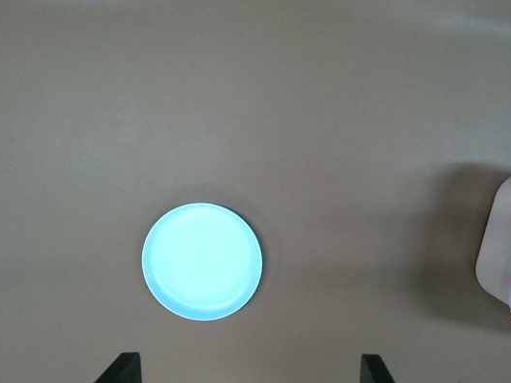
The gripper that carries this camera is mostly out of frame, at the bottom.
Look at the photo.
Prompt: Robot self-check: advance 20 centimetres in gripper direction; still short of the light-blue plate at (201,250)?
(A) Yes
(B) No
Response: A

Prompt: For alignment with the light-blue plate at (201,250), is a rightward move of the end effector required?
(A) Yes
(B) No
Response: B

